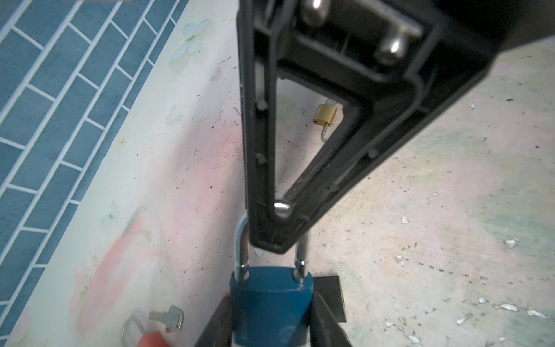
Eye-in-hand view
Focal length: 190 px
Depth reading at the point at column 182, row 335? ~210 millimeters.
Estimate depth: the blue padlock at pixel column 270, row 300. ~83 millimeters.
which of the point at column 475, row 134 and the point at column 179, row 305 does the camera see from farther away The point at column 179, row 305.
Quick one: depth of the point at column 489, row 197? ~149 millimeters.
